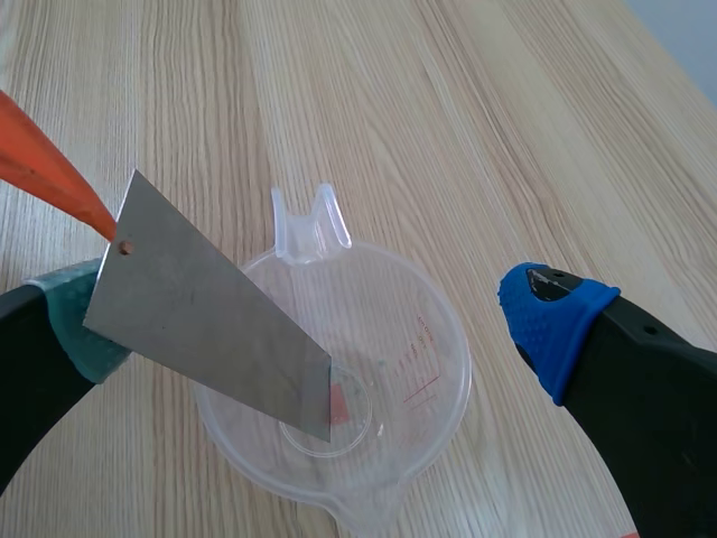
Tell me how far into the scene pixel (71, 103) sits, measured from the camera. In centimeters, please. 30.7cm
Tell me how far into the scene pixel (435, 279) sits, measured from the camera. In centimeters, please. 27.7cm
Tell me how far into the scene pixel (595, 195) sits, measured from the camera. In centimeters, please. 32.7cm
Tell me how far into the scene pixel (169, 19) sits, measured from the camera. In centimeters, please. 36.2cm
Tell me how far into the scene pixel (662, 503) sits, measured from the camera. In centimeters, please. 7.1cm
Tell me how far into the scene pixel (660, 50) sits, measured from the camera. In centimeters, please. 43.1cm
